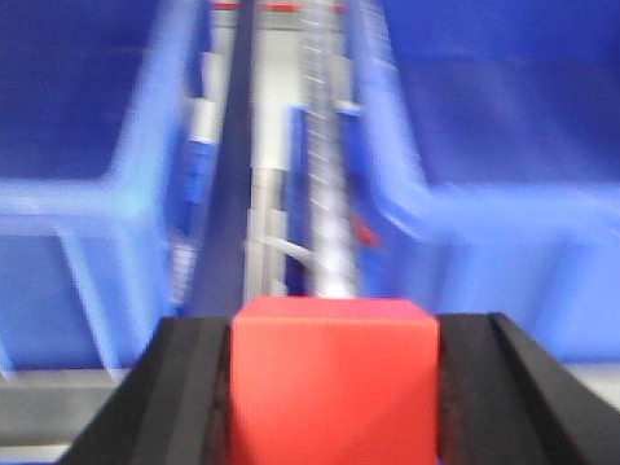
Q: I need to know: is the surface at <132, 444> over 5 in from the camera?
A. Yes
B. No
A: B
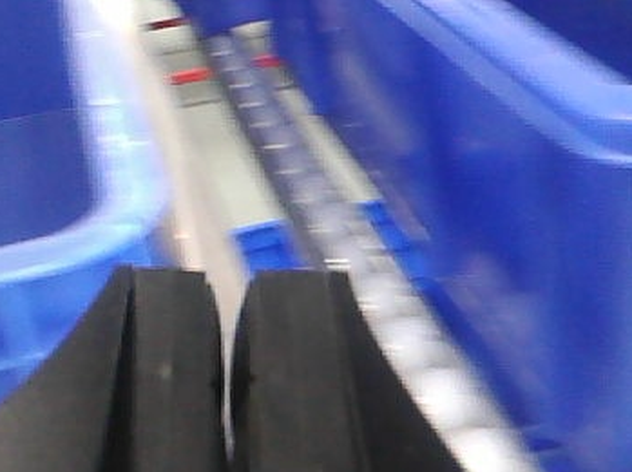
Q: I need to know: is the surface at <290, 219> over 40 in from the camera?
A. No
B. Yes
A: A
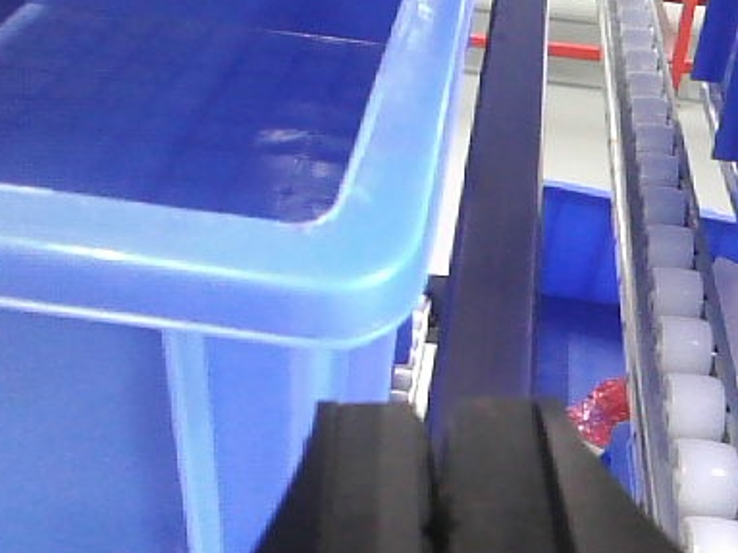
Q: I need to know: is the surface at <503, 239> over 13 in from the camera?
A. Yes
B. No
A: A
